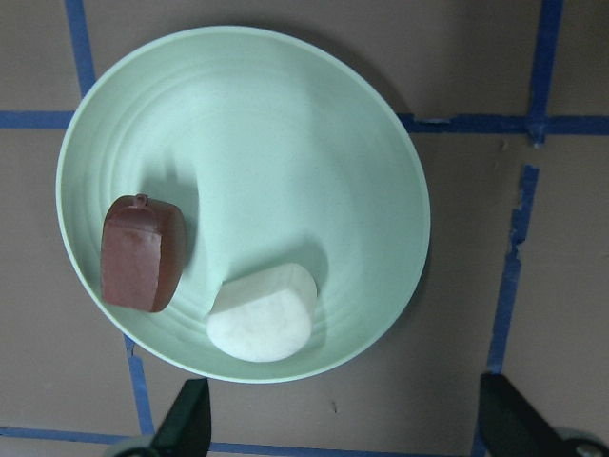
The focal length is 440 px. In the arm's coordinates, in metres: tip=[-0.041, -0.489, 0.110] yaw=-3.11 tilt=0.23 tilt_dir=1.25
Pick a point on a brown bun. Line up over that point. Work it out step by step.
Brown bun: pixel (143, 252)
Where the gripper would land: (343, 269)
Offset right in the image ≈ -0.100 m
Offset up in the image ≈ 0.025 m
Image right, in the arm's axes = (cos(yaw), sin(yaw)) = (cos(-3.11), sin(-3.11)) = (-1.000, -0.032)
Image up, in the arm's axes = (-sin(yaw), cos(yaw)) = (0.032, -1.000)
Move = offset right · image right + offset up · image up = -0.100 · (-1.000, -0.032) + 0.025 · (0.032, -1.000) = (0.101, -0.022) m
Target = tip + move = (-0.041, -0.489) + (0.101, -0.022) = (0.060, -0.511) m
Distance to move = √(0.101² + (-0.022)²) = 0.103 m
Lined up already (within 0.02 m)? 0.103 ≥ 0.02, so no
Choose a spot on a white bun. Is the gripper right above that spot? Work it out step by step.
White bun: pixel (262, 311)
Where the gripper would land: (343, 269)
Offset right in the image ≈ -0.042 m
Offset up in the image ≈ -0.009 m
Image right, in the arm's axes = (cos(yaw), sin(yaw)) = (cos(-3.11), sin(-3.11)) = (-1.000, -0.032)
Image up, in the arm's axes = (-sin(yaw), cos(yaw)) = (0.032, -1.000)
Move = offset right · image right + offset up · image up = -0.042 · (-1.000, -0.032) + (-0.009) · (0.032, -1.000) = (0.042, 0.010) m
Target = tip + move = (-0.041, -0.489) + (0.042, 0.010) = (0.001, -0.479) m
Distance to move = √(0.042² + 0.010²) = 0.043 m
Lined up (within 0.02 m)? 0.043 ≥ 0.02, so no
